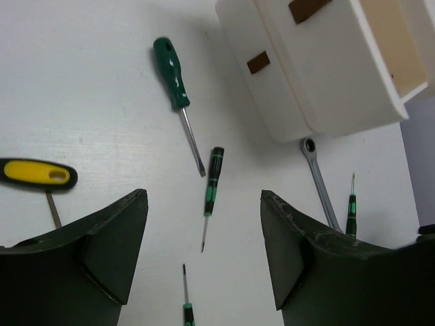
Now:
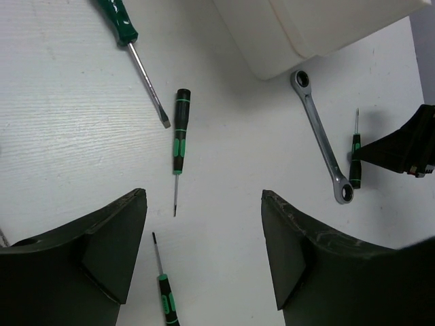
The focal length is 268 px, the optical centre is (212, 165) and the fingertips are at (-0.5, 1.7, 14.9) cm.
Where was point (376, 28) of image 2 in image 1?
[373, 127]
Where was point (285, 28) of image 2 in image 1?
[302, 108]
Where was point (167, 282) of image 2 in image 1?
[191, 310]
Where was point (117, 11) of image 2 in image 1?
[178, 86]
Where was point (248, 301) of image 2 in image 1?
out of view
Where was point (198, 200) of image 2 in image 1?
[222, 240]
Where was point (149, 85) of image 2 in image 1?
[193, 141]
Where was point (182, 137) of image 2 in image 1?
[214, 186]
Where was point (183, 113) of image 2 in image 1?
[217, 166]
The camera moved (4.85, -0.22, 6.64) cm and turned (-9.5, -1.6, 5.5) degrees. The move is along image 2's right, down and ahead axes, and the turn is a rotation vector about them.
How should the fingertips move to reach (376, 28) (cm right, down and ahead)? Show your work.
Match in image 1: (373, 127)
Lens distortion: small
Without the rotation = (373, 127) rotated by (9.5, 1.6, -5.5) degrees = (384, 62)
Parallax in y = 62 - 28 = 34 px
Pixels from centre = 62 - 165 = -103 px
Depth = (focal length * move down - pixels from centre * move ahead) / parallax = (268 * (-0.22) - (-103) * 6.64) / 34 = (-58.96 - (-683.92)) / 34 = 624.96 / 34 = 18.4 cm
Right of the camera ≈ 11.5 cm
Down from the camera ≈ -9.6 cm
Offset = (right, down, depth) - fingertips = (11.5, -9.6, 18.4) - (-0.5, 1.7, 14.9) = (12.0, -11.3, 3.5) cm
If I closed now, would that point be between the fingertips? no
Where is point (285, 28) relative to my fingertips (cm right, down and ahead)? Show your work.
Match in image 1: (302, 108)
Lens distortion: small
Without the rotation = (302, 108) rotated by (9.5, 1.6, -5.5) degrees = (307, 49)
Parallax in x = 307 - 285 = 22 px
Pixels from centre = 307 - 212 = 95 px
Depth = (focal length * move right - pixels from centre * move ahead) / parallax = (268 * 4.85 - 95 * 6.64) / 22 = (1299.8 - 630.8) / 22 = 669 / 22 = 30.4 cm
Right of the camera ≈ 8.4 cm
Down from the camera ≈ -15.8 cm
Offset = (right, down, depth) - fingertips = (8.4, -15.8, 30.4) - (-0.5, 1.7, 14.9) = (8.9, -17.5, 15.5) cm
If I closed now, would that point be between the fingertips? no
